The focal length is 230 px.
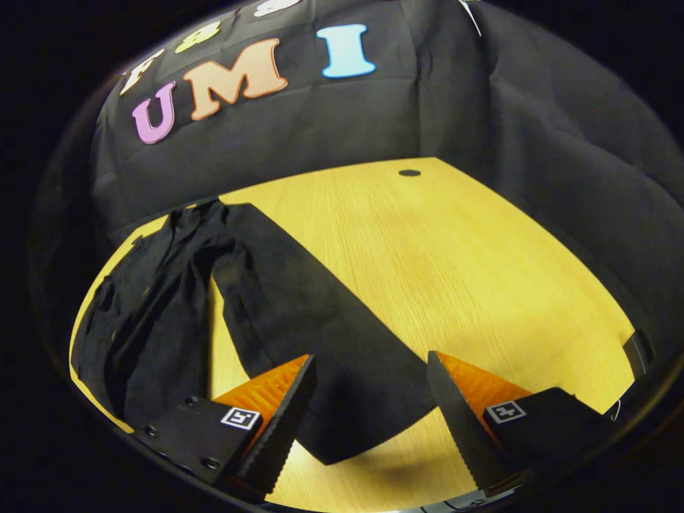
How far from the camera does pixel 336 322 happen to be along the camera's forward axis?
0.199 m

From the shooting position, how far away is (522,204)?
2.075 feet

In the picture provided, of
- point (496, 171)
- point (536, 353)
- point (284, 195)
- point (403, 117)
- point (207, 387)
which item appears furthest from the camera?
point (496, 171)

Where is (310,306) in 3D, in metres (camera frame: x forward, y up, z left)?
(0.219, -0.053, 0.031)

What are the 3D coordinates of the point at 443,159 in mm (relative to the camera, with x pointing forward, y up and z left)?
(666, 372, -323)

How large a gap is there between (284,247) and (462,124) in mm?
720

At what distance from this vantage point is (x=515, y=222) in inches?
11.28

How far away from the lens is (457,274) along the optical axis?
22.5 cm

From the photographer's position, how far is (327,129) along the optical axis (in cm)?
62.5

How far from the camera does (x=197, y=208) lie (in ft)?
1.421

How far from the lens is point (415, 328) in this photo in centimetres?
18.1

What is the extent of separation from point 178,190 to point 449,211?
913 millimetres

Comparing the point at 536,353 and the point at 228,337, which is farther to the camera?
the point at 228,337

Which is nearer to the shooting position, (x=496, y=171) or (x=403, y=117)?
(x=403, y=117)

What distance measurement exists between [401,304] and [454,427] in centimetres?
13.9

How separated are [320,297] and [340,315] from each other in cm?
3.3

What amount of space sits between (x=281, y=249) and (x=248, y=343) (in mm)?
153

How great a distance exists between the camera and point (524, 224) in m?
0.281

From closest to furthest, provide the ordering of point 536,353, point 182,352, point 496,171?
point 536,353 → point 182,352 → point 496,171

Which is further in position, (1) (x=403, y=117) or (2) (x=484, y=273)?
(1) (x=403, y=117)

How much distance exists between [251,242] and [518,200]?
0.843m

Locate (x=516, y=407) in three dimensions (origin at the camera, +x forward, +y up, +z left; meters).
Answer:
(0.051, -0.064, -0.065)

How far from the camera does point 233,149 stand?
654mm
